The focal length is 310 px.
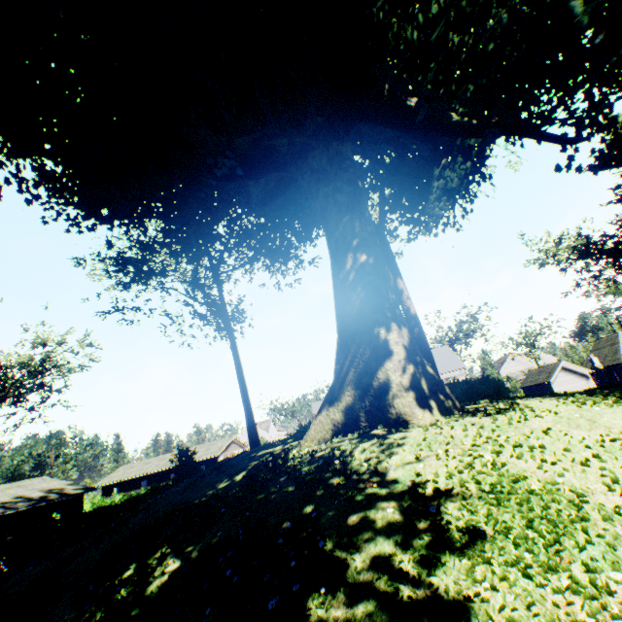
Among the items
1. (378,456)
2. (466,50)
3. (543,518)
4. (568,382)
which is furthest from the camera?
(568,382)

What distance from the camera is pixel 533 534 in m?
3.52

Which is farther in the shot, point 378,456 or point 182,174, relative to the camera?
point 182,174

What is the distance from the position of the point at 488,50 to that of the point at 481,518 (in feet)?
40.3

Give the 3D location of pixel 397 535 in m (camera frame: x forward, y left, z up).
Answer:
(4.22, -1.18, -3.04)

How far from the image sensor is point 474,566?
3455 millimetres

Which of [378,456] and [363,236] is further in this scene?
[363,236]

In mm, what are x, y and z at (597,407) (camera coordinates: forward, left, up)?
(6254, -5756, -1945)

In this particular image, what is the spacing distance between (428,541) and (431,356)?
33.5ft

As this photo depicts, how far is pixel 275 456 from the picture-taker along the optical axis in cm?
928

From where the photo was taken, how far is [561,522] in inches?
137

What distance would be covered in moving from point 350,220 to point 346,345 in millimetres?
4056

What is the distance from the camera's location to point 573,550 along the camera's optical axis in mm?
3156

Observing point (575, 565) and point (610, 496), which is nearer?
point (575, 565)

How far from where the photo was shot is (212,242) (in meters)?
20.5

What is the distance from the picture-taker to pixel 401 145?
17000 mm

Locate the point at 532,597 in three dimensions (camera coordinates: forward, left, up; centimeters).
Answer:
(293, -209, -270)

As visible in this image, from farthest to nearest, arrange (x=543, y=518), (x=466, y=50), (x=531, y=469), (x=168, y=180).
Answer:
(x=466, y=50) > (x=168, y=180) > (x=531, y=469) > (x=543, y=518)

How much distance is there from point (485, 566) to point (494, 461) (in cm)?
203

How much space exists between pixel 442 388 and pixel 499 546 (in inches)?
217

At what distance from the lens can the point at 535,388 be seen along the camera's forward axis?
4962 cm

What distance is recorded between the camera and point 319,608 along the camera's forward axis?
12.0 feet

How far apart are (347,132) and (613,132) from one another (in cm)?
1082
